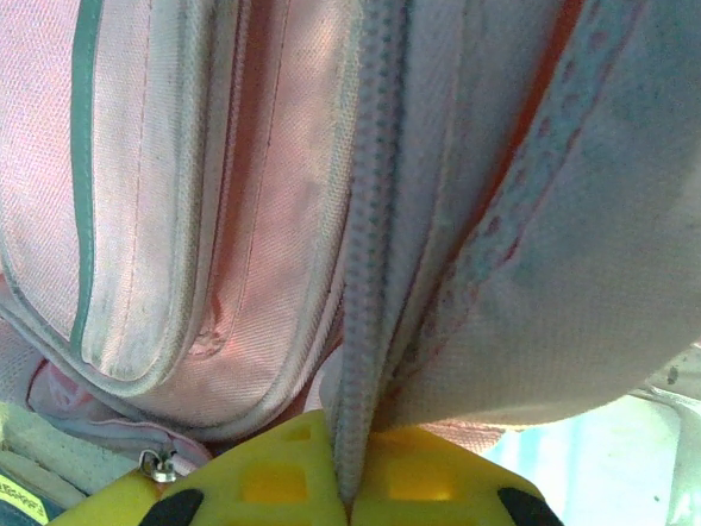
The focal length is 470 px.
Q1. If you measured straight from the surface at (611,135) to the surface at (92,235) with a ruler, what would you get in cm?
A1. 13.4

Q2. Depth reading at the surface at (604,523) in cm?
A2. 13.5

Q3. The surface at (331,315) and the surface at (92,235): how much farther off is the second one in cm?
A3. 2.4

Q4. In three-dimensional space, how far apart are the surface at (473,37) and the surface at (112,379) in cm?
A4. 14.2

